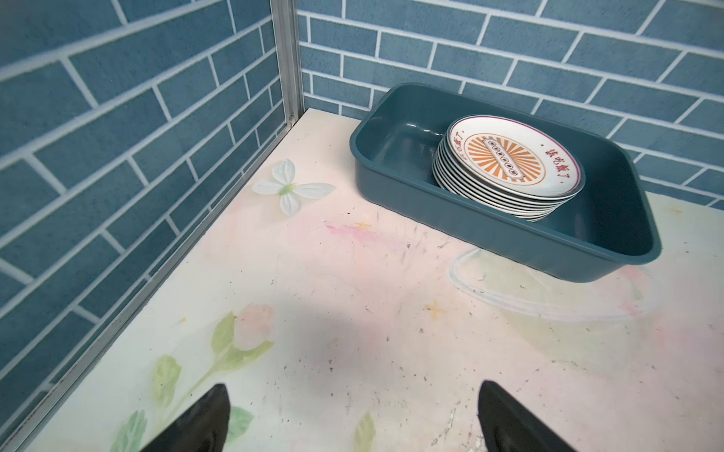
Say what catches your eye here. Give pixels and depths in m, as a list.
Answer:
- plates (513, 164): 0.350 m
- plastic bin (489, 230): 0.290 m

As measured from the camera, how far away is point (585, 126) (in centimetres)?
42.1

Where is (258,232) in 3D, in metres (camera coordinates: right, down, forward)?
(-0.120, -0.017, 0.323)

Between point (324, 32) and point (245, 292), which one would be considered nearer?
point (245, 292)

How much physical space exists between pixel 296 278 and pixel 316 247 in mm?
46

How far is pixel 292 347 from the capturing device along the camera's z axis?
9.71 inches

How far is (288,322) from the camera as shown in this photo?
10.22 inches

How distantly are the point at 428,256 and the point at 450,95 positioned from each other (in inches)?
10.88

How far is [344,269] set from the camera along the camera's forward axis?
300 millimetres

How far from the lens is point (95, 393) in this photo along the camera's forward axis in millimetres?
215

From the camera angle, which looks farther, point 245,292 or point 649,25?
point 649,25

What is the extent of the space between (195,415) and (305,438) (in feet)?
0.536

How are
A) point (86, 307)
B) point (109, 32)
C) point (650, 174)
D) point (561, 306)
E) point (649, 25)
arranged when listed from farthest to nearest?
1. point (650, 174)
2. point (649, 25)
3. point (561, 306)
4. point (86, 307)
5. point (109, 32)

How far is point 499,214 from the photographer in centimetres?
26.6

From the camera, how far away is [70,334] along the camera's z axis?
0.254 m

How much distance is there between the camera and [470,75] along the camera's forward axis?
0.418m

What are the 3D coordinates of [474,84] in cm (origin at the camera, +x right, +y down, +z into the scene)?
(20.5, -25.5, 42.5)

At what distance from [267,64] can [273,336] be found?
43.5 cm
